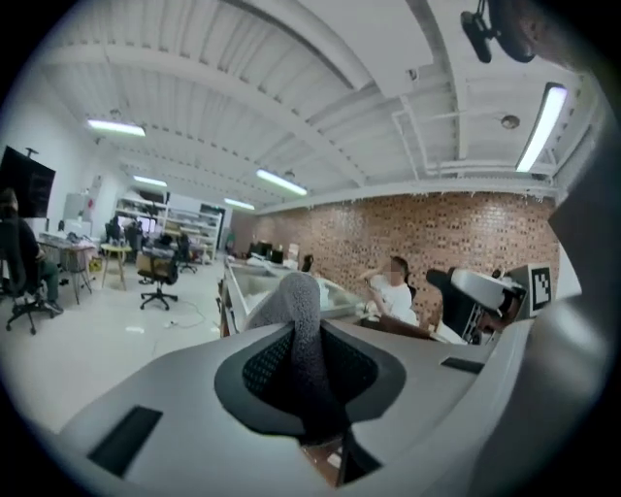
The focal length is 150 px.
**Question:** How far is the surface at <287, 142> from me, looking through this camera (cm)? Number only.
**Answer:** 214.5

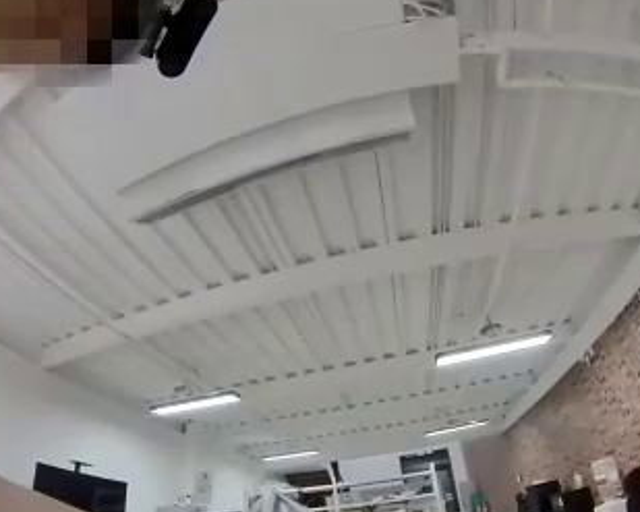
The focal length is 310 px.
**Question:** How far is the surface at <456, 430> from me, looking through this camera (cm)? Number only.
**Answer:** 434.0

